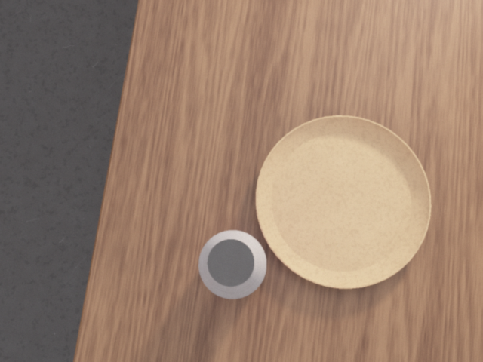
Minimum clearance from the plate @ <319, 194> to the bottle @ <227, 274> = 0.9 cm
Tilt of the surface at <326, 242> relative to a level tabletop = 0°
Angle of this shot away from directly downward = 10°
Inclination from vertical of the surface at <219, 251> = 90°
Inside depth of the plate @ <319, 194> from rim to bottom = 1.0 cm
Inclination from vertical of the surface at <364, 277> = 57°
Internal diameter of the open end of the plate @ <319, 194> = 14.6 cm
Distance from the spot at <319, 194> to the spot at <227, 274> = 15.5 cm
